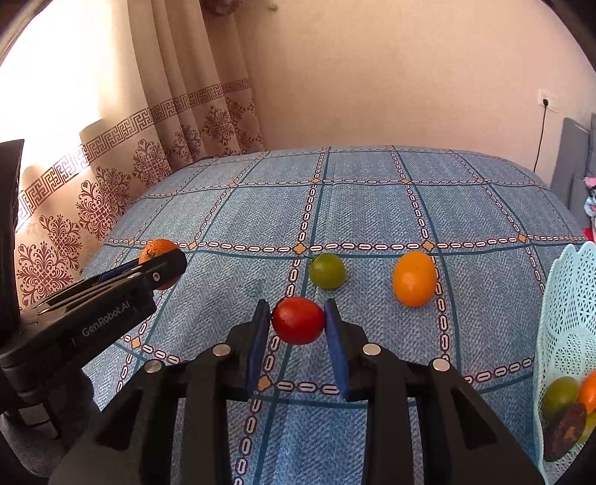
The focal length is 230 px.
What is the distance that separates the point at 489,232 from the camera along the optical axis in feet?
0.615

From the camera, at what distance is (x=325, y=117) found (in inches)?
36.87

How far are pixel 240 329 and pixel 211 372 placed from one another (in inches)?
1.19

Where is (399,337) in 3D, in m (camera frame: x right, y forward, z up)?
(0.073, 0.145, -0.068)

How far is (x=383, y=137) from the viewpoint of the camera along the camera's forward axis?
0.933 metres

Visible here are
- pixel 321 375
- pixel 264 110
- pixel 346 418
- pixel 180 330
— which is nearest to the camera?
pixel 346 418

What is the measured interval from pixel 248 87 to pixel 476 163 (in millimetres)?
932

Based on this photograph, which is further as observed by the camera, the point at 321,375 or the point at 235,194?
the point at 235,194

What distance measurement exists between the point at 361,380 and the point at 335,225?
184mm

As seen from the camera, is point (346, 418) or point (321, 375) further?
point (321, 375)

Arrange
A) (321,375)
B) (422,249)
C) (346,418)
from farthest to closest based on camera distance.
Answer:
(422,249), (321,375), (346,418)

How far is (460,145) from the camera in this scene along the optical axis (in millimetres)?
830

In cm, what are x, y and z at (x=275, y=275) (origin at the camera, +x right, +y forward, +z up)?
(-2.0, 20.7, -3.0)

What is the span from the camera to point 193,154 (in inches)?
23.95

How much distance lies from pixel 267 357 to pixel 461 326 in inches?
5.84

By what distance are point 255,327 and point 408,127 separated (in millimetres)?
1084

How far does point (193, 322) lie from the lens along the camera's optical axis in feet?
0.582

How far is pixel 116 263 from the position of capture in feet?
0.820

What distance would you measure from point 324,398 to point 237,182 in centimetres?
31.6

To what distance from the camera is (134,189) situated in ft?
1.611

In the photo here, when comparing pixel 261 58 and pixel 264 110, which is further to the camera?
pixel 264 110

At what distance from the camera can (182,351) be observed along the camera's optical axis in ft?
0.515

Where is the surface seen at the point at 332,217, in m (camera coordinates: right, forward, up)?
(0.038, 0.248, 0.027)
